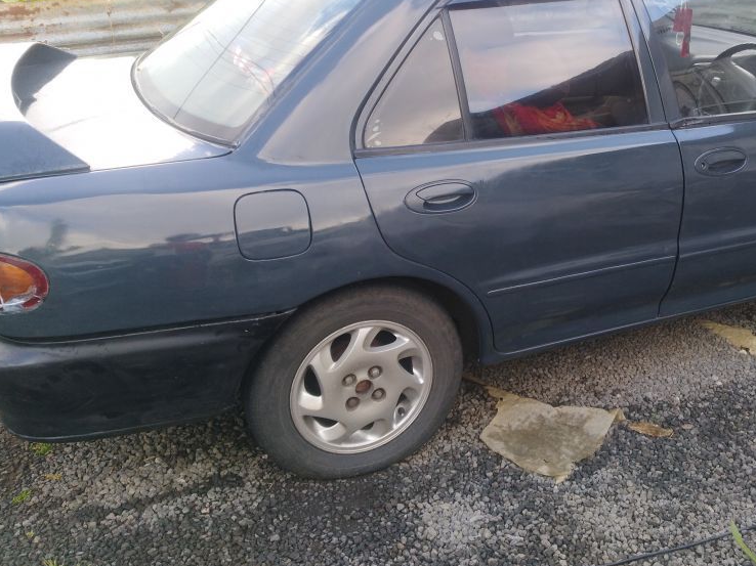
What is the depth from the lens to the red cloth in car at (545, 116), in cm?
272.5
